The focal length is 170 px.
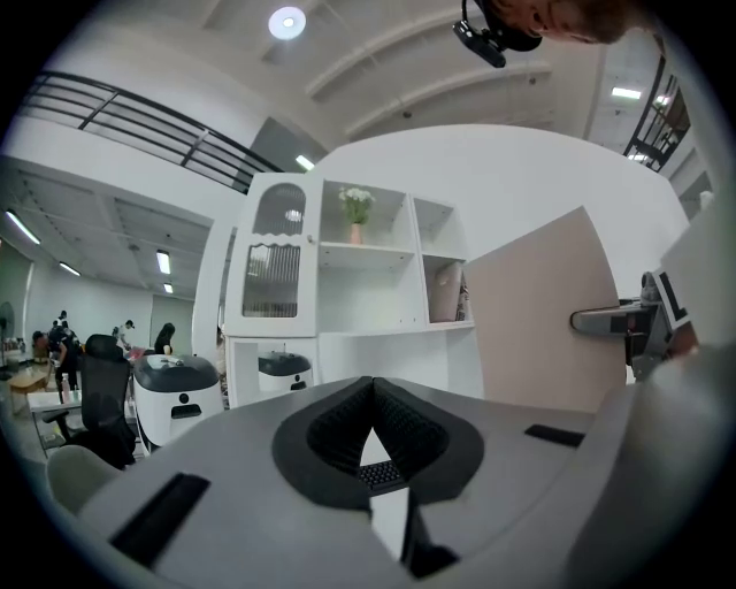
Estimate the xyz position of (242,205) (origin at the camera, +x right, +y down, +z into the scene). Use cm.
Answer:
(-146.5, -99.8, 161.2)

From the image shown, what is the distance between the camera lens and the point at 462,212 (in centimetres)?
92.3

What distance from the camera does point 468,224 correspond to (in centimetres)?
88.8

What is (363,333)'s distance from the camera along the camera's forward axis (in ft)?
1.870

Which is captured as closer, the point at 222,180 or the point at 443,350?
the point at 443,350

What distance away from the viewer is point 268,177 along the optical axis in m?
0.574

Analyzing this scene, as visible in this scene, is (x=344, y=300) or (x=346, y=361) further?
(x=346, y=361)

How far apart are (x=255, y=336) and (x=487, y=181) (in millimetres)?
1443

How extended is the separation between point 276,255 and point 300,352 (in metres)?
1.197

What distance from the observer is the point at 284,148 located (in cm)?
251.1

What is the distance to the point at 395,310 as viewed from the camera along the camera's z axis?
0.862 meters

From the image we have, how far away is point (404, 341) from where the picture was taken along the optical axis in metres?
1.041

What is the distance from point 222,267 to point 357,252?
1599 millimetres

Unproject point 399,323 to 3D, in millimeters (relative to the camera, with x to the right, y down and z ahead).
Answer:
(145, 154, 824)

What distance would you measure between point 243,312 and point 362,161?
1.948 meters

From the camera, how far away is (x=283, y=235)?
0.550m

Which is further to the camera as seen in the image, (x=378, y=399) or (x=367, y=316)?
(x=367, y=316)

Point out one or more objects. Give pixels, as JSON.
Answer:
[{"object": "box", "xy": [541, 311]}]
